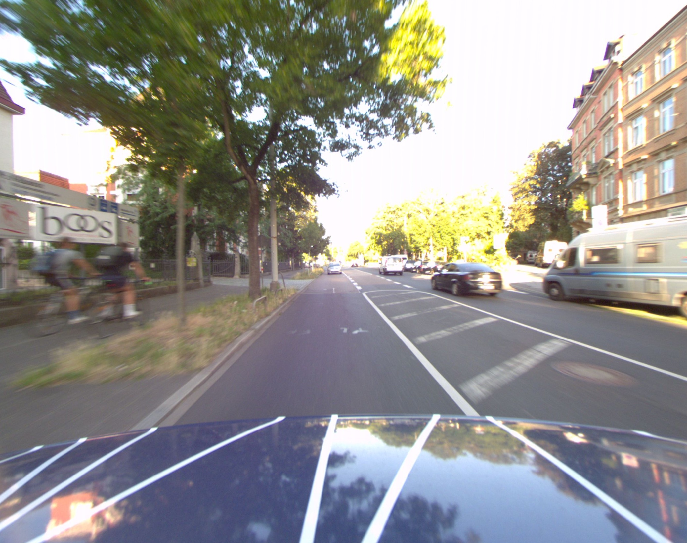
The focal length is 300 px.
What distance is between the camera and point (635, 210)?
2242 cm

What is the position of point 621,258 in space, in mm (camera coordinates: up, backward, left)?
(379, -8795, -7885)

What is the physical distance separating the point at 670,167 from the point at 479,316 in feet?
71.8

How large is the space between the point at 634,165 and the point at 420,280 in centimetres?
1758

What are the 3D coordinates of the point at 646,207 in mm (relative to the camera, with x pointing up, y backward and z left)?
(4437, -21463, -20989)

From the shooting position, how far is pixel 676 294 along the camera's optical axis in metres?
7.59

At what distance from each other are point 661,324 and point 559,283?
13.2 feet

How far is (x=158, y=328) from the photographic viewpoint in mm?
6511

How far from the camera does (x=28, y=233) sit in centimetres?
783

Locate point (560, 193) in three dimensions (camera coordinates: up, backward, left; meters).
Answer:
(9.91, -38.92, -27.56)

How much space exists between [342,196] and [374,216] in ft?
179

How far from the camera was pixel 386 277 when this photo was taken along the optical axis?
81.0 ft

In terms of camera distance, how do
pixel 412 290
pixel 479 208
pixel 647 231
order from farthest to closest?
1. pixel 479 208
2. pixel 412 290
3. pixel 647 231

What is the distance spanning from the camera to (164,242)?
2394 cm

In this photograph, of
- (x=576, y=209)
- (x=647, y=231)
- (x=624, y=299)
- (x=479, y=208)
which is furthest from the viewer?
(x=479, y=208)

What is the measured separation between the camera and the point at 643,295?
327 inches

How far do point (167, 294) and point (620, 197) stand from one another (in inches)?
1240

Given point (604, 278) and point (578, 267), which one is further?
point (578, 267)

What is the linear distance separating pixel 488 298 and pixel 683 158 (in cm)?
1805

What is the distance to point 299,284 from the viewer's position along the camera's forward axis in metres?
21.0

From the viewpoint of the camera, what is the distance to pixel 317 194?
38.4 feet

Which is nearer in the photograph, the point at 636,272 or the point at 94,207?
the point at 636,272

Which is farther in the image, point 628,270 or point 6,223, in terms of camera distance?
point 628,270
